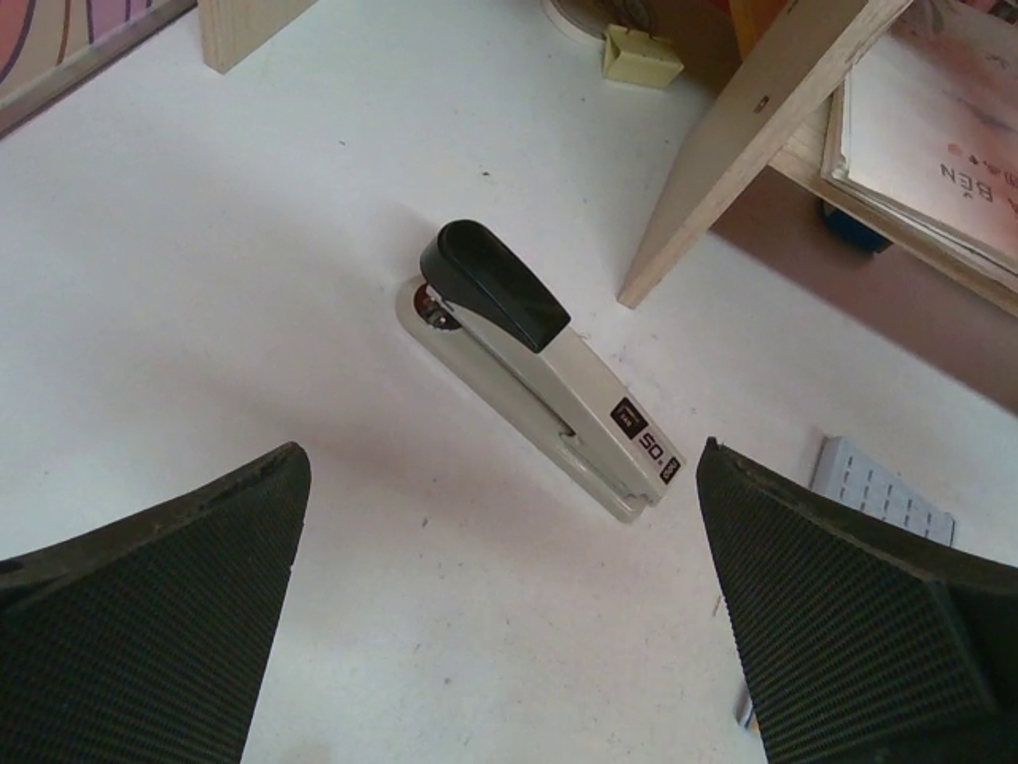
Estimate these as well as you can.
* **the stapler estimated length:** 14.1 centimeters
